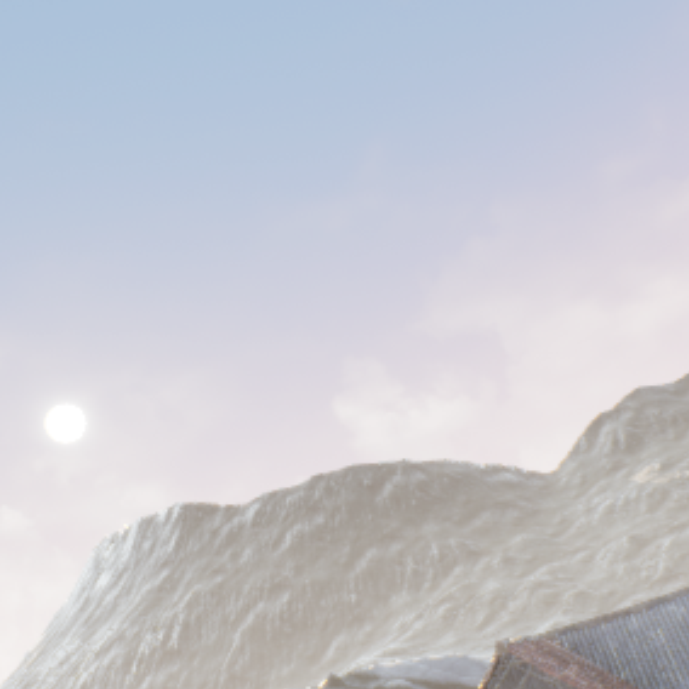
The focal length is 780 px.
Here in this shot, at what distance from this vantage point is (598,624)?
2622 cm

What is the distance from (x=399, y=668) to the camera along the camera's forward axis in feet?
134

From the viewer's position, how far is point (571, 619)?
76.0 m

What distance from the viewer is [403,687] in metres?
39.0
